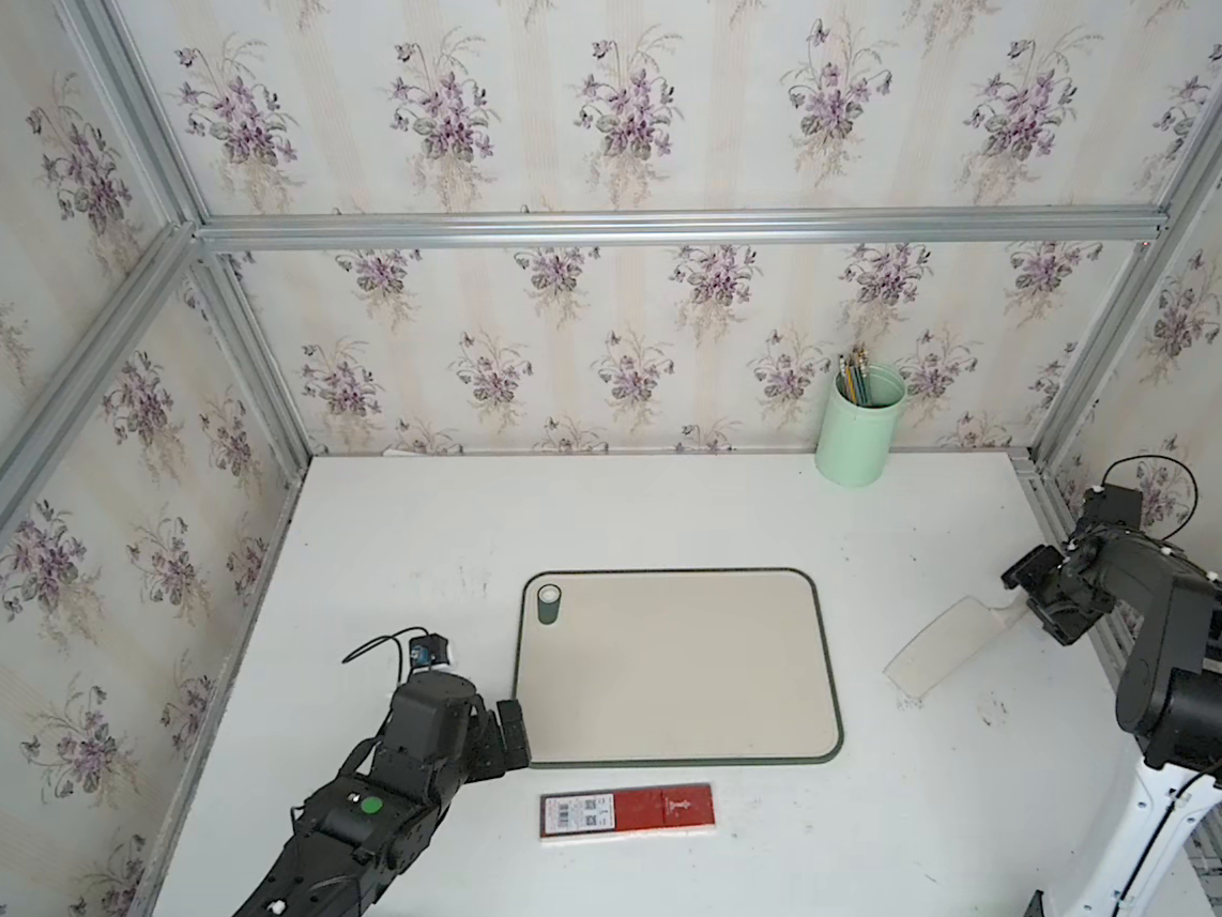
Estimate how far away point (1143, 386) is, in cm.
106.2
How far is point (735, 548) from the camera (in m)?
1.11
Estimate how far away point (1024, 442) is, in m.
1.27
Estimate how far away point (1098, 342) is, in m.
1.11
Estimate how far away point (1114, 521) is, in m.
0.84
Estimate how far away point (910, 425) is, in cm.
124.4
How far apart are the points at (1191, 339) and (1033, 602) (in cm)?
38.7
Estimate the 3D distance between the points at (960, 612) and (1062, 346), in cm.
42.9
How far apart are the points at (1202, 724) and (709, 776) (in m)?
0.49
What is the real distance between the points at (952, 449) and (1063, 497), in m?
0.18
